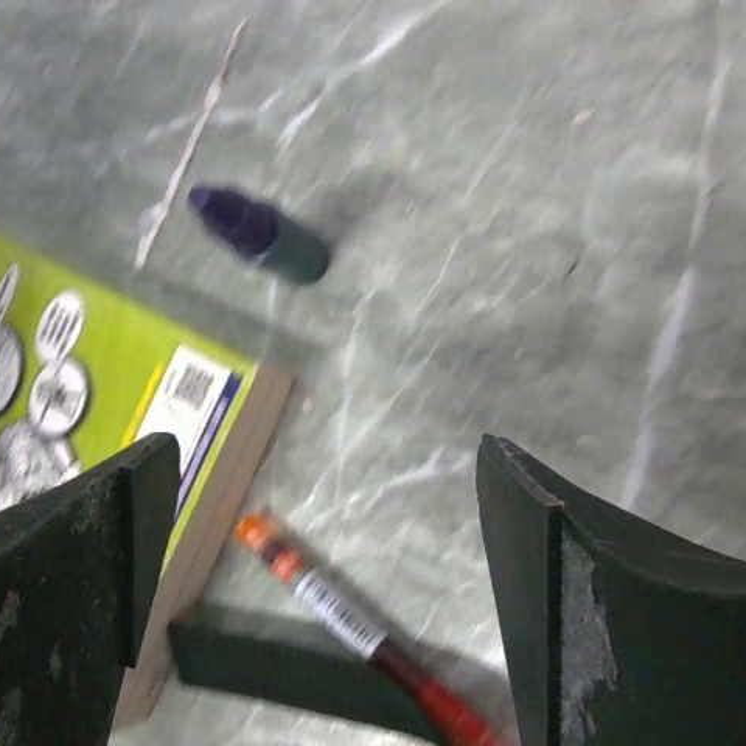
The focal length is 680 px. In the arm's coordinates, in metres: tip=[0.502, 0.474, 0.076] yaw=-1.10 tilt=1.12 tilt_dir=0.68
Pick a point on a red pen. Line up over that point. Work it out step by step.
Red pen: pixel (352, 625)
Spot straight below the gripper: (417, 470)
Offset right in the picture ≈ -0.021 m
Offset up in the picture ≈ -0.045 m
Picture right, in the arm's axes = (cos(yaw), sin(yaw)) = (cos(-1.10), sin(-1.10)) = (0.454, -0.891)
Picture up, in the arm's axes = (-sin(yaw), cos(yaw)) = (0.891, 0.454)
Move = offset right × picture right + offset up × picture up = -0.021 × (0.454, -0.891) + (-0.045) × (0.891, 0.454) = (-0.050, -0.002) m
New position = tip + move = (0.502, 0.474) + (-0.050, -0.002) = (0.452, 0.472) m
Length of the move = √((-0.050)² + (-0.002)²) = 0.050 m
Lined up already (within 0.02 m)? 0.050 ≥ 0.02, so no
